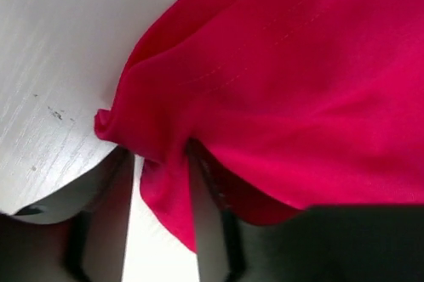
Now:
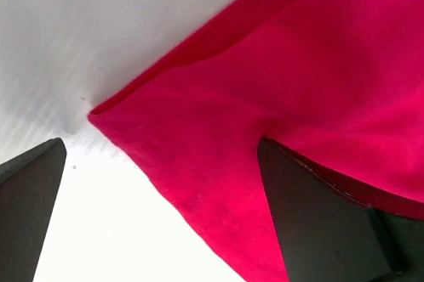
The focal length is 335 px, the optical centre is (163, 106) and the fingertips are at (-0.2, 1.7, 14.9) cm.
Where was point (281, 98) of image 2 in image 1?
[243, 89]
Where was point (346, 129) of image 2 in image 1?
[311, 115]
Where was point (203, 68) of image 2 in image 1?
[163, 61]
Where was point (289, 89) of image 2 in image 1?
[251, 78]
